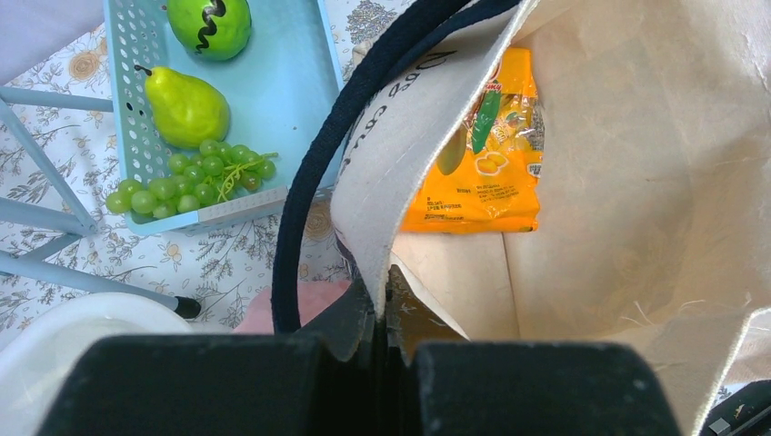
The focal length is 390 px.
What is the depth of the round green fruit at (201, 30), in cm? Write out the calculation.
True span: about 7.4 cm
Opposite edges: (173, 30), (250, 30)
Span in the image = 250 - 173 = 77 px
Distance from the camera = focal length * true span / span in the image = 390 * 7.4 / 77 = 37.5 cm
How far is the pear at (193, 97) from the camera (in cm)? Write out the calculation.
True span: about 6.1 cm
Opposite edges: (153, 111), (216, 90)
Span in the image = sqrt((216 - 153)^2 + (111 - 90)^2) = 66 px
Distance from the camera = focal length * true span / span in the image = 390 * 6.1 / 66 = 36.0 cm
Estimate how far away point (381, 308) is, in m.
0.10
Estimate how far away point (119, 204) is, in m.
0.30
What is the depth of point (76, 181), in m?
0.44
